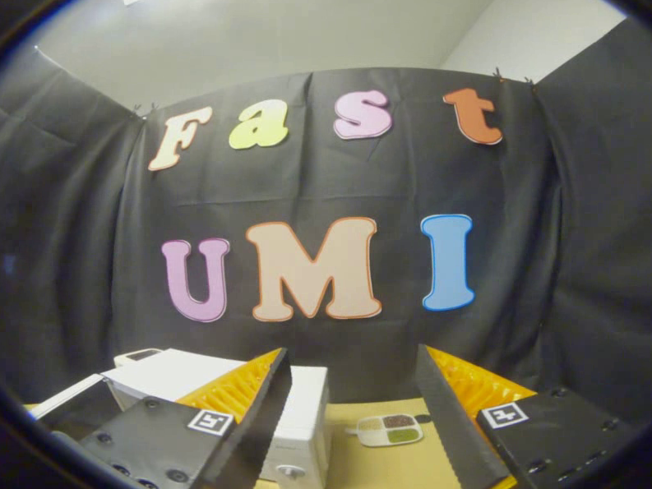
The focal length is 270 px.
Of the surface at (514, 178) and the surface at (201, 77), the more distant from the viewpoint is the surface at (201, 77).
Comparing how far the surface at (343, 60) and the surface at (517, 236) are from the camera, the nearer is the surface at (517, 236).
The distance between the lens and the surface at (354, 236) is 0.706 meters.
